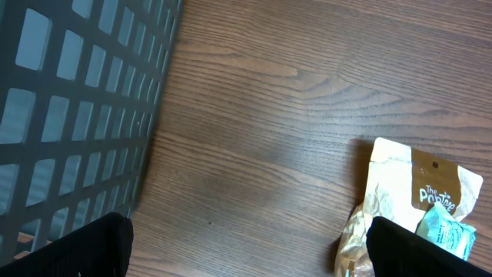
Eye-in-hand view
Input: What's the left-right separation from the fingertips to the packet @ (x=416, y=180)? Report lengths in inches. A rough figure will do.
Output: Right 7 inches
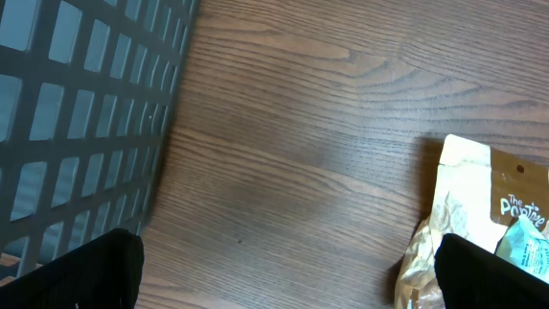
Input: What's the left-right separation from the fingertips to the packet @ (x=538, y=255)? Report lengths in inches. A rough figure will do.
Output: Right 8 inches
